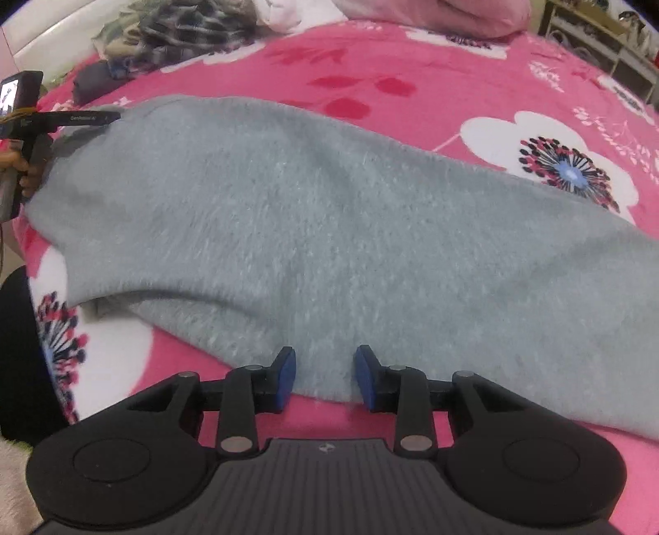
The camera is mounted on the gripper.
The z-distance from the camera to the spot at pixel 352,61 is 35 cm.
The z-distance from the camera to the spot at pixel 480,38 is 42 cm.
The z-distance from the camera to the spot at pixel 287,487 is 4 cm.
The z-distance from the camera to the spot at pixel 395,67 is 34 cm.
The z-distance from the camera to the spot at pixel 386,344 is 16 cm.
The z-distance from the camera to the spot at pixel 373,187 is 21 cm.
